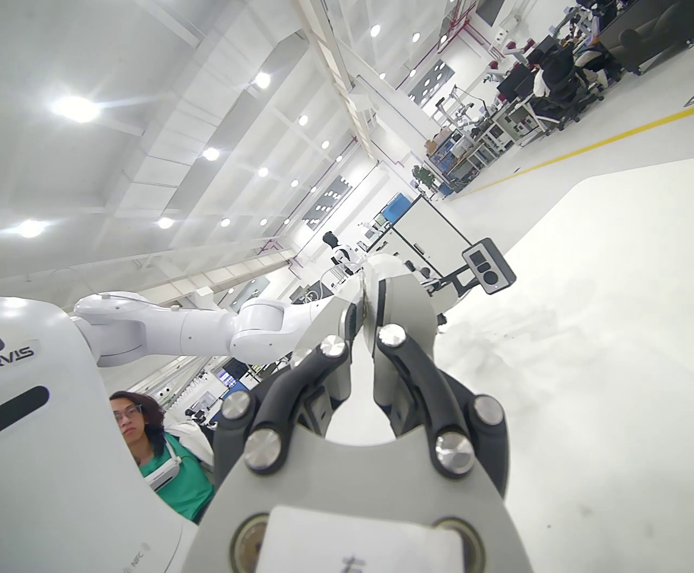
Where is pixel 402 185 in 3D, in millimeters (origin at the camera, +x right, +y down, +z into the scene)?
(1206, -1992, 5809)

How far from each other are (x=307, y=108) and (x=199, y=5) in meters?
2.647

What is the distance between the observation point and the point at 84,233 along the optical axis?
3.064m

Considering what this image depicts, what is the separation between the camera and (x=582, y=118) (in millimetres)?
3323

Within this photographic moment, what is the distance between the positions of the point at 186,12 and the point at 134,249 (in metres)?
3.263

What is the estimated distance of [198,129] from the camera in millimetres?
3325

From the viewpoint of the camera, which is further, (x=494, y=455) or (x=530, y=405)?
(x=530, y=405)

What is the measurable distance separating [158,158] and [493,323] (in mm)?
4187

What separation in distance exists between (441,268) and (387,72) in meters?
5.224

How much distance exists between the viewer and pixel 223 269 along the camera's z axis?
19.835 feet

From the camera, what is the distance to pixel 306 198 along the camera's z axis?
21.642ft

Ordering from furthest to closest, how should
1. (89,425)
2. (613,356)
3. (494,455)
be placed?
(89,425)
(613,356)
(494,455)

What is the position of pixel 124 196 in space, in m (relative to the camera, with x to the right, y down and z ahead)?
(-2.931, -1.006, 3.159)

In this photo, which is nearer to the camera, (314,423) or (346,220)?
(314,423)

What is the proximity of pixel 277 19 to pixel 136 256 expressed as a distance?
12.647 feet

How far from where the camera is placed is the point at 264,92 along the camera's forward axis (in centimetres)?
372.7

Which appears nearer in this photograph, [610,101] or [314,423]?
[314,423]

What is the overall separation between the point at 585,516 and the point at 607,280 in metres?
0.261

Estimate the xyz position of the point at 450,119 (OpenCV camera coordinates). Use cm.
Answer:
(232.0, -354.4, 577.1)

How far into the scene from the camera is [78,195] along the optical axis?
8.986 ft

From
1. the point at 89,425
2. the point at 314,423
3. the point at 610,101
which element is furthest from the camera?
the point at 610,101

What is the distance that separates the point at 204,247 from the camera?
507.7 cm

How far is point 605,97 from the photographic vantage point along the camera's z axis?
3101 mm
